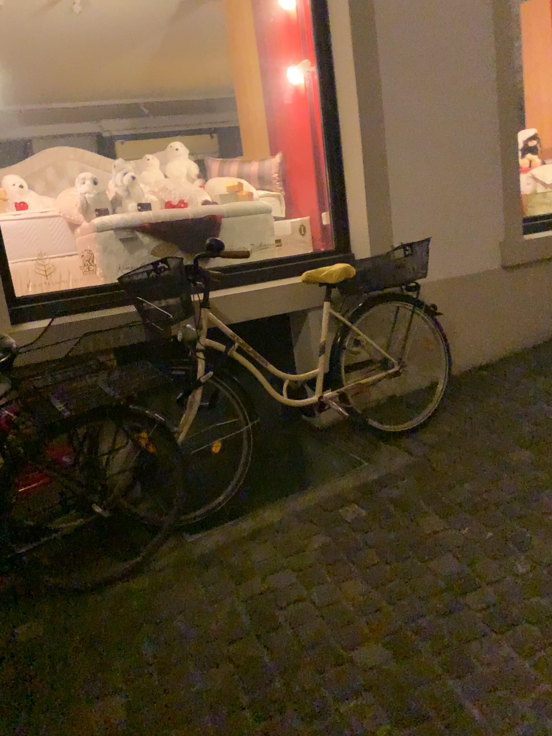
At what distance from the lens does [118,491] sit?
2.22 m

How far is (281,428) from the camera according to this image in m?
3.32

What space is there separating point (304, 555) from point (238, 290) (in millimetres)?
1312

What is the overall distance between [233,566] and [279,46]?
119 inches

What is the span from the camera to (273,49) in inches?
145

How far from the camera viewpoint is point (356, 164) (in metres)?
3.22

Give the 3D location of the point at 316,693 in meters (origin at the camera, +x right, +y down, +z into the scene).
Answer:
(0.11, 0.89, 1.63)

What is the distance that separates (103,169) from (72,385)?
1.33 m

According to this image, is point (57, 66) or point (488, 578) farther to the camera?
point (57, 66)

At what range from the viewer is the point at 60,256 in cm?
281

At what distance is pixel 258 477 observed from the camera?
2.91 metres

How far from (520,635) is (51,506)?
152 centimetres

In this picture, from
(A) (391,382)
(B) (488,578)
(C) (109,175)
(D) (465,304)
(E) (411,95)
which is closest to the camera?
(B) (488,578)

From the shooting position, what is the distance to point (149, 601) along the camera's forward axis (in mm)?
2107

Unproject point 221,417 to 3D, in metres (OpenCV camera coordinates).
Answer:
(-0.27, 0.28, 3.04)

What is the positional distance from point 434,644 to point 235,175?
241 centimetres

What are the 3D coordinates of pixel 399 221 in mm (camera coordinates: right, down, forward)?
(692, -767, 3371)

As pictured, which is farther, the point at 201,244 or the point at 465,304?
the point at 465,304

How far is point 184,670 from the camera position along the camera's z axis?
70.4 inches

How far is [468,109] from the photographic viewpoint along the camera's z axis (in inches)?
137

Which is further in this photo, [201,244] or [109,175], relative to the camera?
[201,244]

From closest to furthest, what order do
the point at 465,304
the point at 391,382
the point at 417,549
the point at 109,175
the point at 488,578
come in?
the point at 488,578
the point at 417,549
the point at 109,175
the point at 391,382
the point at 465,304

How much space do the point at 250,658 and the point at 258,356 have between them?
1.55 m
